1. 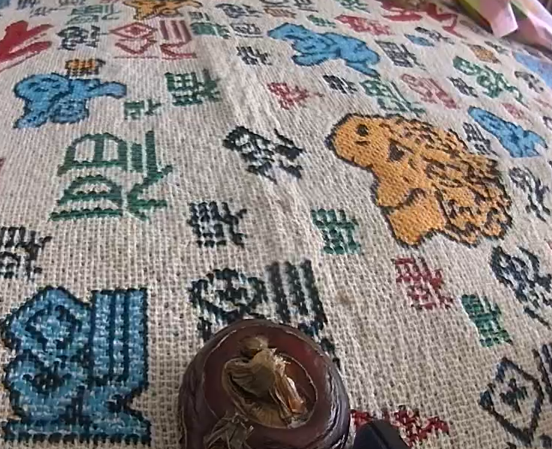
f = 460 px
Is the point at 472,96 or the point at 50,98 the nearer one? The point at 50,98
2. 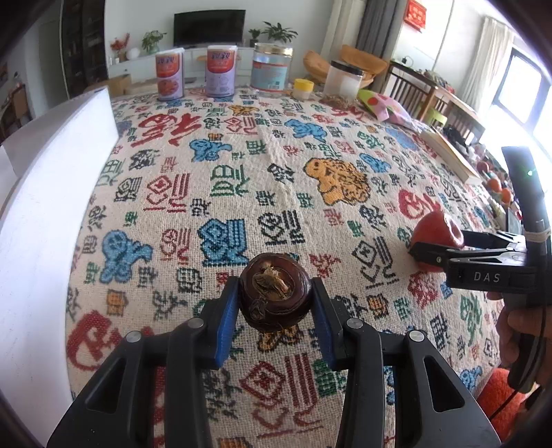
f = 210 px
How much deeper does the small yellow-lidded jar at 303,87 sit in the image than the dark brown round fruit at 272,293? 0.307m
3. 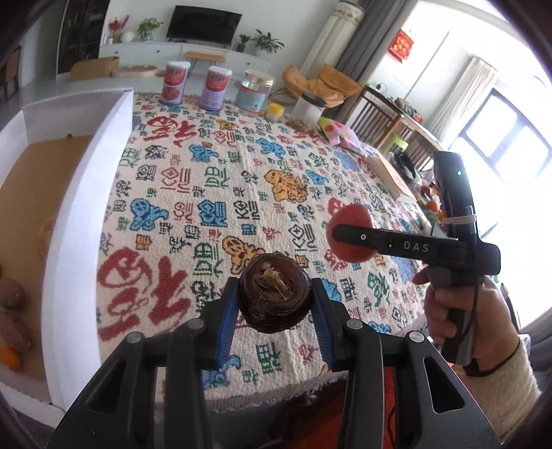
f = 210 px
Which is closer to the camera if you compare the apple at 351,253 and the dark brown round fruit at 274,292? The dark brown round fruit
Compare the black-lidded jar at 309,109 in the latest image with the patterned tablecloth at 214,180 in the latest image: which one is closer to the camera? The patterned tablecloth
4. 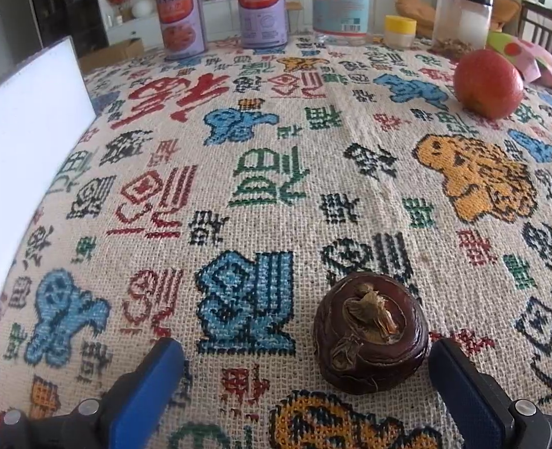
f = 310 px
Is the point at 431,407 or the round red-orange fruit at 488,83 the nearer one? The point at 431,407
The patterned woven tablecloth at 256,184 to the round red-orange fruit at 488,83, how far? 0.209m
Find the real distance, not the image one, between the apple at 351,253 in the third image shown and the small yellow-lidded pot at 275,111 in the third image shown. 0.508m
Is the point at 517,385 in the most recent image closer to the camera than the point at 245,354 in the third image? Yes
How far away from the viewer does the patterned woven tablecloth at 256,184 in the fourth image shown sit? 0.177m
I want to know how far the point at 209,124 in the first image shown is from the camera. 0.203m
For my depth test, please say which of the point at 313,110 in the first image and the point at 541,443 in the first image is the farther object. The point at 313,110 in the first image
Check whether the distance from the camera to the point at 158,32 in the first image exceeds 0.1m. Yes
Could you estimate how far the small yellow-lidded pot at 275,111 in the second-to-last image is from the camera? 0.563m
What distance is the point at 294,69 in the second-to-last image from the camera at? 1.755m
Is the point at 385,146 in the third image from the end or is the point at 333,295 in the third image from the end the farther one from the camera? The point at 385,146 in the third image from the end
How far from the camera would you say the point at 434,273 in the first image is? 0.163m
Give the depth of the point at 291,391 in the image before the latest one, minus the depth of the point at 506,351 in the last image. 0.107m
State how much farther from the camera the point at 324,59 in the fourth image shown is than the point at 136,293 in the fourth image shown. 0.189m
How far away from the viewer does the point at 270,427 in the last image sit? 0.091m
